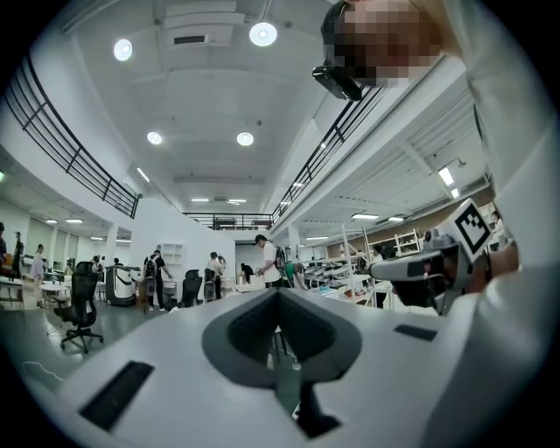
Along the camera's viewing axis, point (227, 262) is 165 in out.
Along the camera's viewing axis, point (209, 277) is 127 in out.
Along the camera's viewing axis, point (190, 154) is 192 in out.
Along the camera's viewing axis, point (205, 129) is 157 in out.
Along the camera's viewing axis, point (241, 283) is 108 in out.
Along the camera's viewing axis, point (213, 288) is 124 in out.
